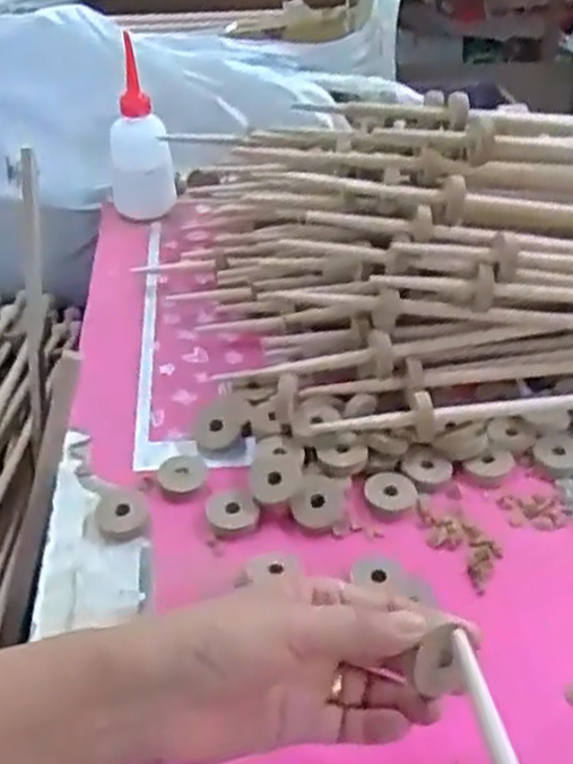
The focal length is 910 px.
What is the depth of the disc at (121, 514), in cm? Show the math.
Opposite edges: (94, 515), (149, 515)
Real span ≈ 3.6 cm
Span in pixels = 149 − 94 = 55 px
Depth = focal length × real span / span in pixels = 910 × 3.6 / 55 = 59.6 cm
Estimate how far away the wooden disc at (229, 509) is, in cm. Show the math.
Opposite edges: (204, 513), (260, 513)
Real span ≈ 3.6 cm
Span in pixels = 260 − 204 = 56 px
Depth = focal length × real span / span in pixels = 910 × 3.6 / 56 = 58.5 cm
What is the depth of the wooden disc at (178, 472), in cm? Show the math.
Opposite edges: (155, 474), (207, 474)
Real span ≈ 3.5 cm
Span in pixels = 207 − 155 = 52 px
Depth = focal length × real span / span in pixels = 910 × 3.5 / 52 = 61.2 cm
